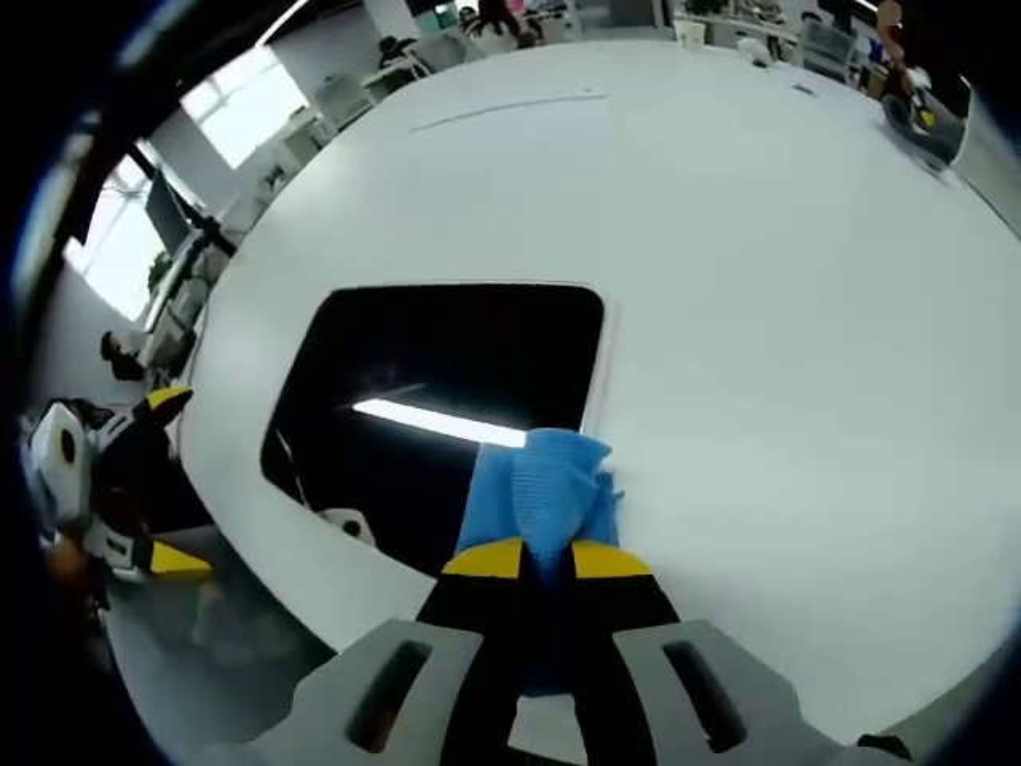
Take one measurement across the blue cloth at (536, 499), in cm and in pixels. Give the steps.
True span ≈ 5.4 cm
Edge pixels: (470, 484), (615, 517)
Apparent span = √((615 - 470)² + (517 - 484)²) = 149 px
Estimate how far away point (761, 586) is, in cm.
10.1
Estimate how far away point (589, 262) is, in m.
0.186
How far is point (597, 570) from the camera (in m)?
0.086
